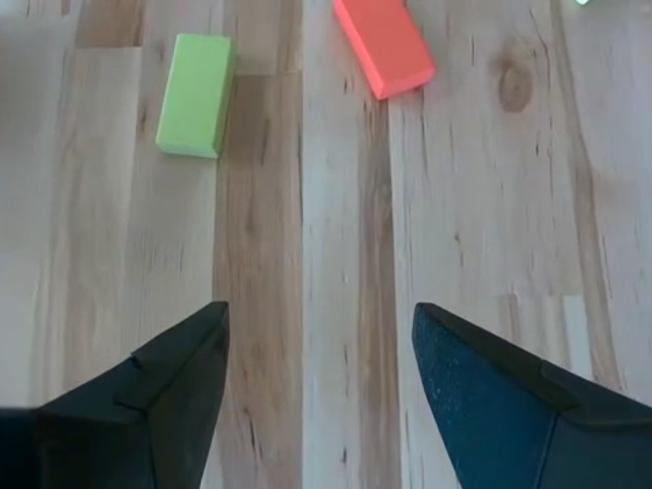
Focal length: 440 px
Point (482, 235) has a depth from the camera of 0.217 meters.
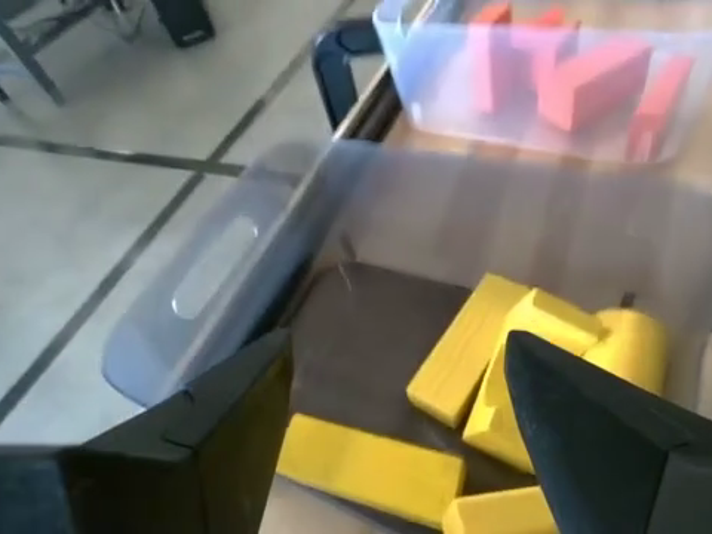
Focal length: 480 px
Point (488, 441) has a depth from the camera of 0.175 meters.
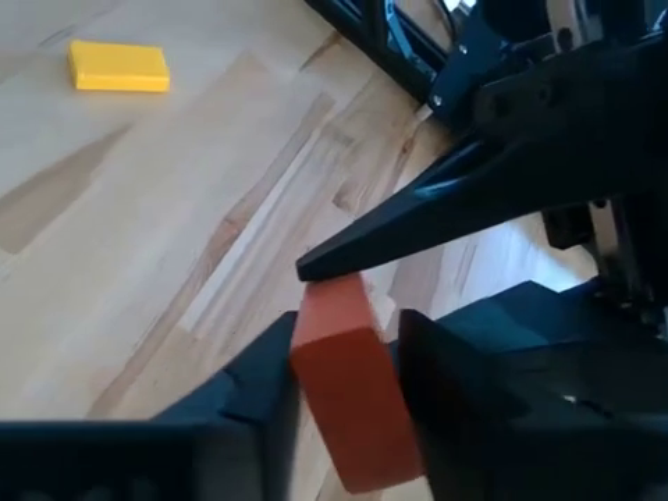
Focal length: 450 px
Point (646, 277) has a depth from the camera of 0.125 meters.
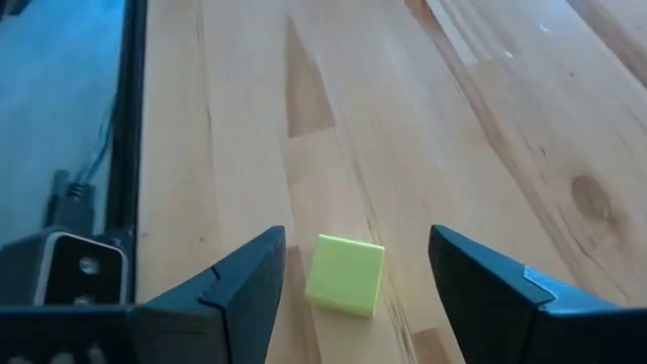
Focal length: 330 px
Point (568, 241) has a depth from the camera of 0.163 meters.
